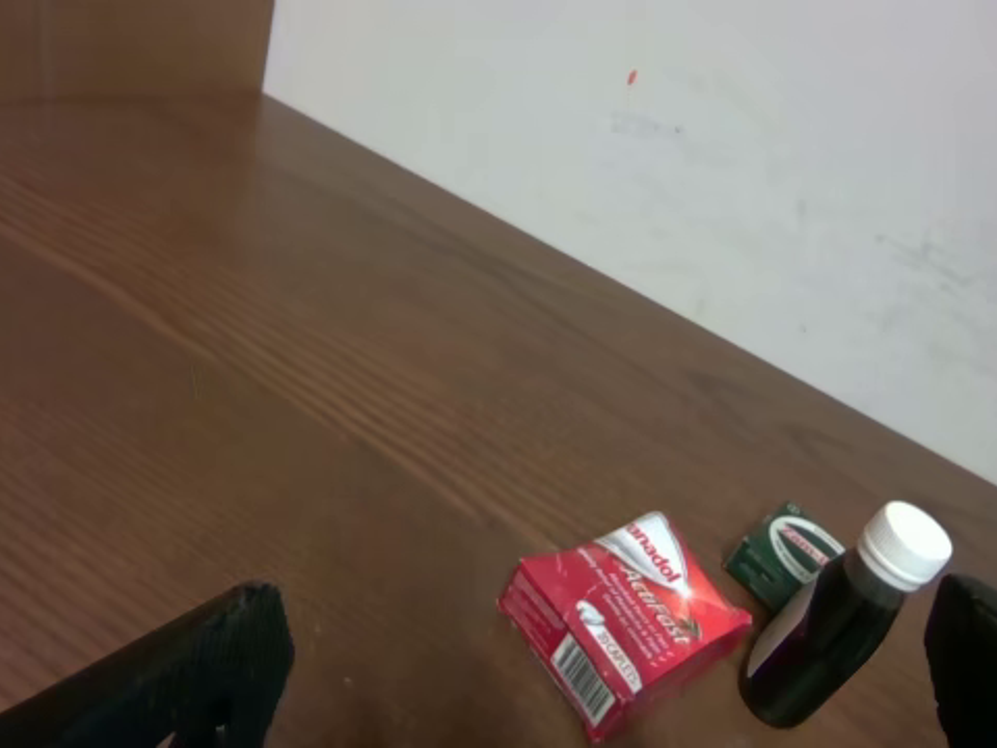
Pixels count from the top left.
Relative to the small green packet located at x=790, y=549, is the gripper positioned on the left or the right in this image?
left
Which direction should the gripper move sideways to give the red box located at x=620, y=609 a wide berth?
left
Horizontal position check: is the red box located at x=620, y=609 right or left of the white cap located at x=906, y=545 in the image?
left
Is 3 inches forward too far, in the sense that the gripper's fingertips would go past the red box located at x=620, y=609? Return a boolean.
false
